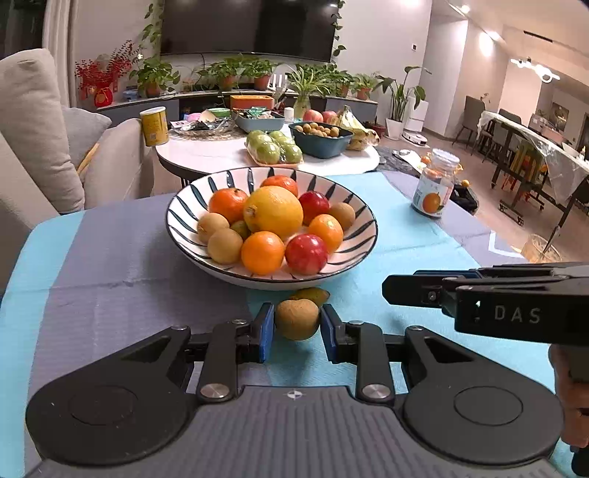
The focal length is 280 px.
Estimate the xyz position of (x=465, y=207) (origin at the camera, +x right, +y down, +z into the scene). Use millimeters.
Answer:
(632, -143, 872)

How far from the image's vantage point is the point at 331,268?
0.214 metres

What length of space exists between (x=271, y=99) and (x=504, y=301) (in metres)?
1.231

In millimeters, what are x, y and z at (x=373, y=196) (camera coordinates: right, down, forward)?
(108, -68, 362)

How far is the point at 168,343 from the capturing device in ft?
0.282

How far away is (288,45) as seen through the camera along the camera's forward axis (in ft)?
6.754

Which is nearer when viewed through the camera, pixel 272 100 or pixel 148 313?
pixel 148 313

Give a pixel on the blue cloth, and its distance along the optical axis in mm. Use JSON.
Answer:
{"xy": [405, 235], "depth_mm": 291}

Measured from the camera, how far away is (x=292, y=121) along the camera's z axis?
1.110 metres

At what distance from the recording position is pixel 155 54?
162.4cm

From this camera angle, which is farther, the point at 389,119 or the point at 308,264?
the point at 389,119

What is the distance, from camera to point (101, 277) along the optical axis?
185 mm

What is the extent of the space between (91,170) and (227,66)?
1.923 metres

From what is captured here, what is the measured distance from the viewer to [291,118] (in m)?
1.106

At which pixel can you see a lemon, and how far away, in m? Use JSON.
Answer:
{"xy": [273, 211], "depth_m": 0.206}

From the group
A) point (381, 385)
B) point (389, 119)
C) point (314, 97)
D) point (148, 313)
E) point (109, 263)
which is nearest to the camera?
point (381, 385)

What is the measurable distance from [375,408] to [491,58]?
227.66 inches

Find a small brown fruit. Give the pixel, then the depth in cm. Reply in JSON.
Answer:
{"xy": [296, 319], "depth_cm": 14.0}

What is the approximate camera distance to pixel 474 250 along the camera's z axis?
28.7 centimetres

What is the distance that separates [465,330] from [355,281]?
0.128 meters

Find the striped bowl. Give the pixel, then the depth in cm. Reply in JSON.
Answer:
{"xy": [184, 220], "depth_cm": 22.5}
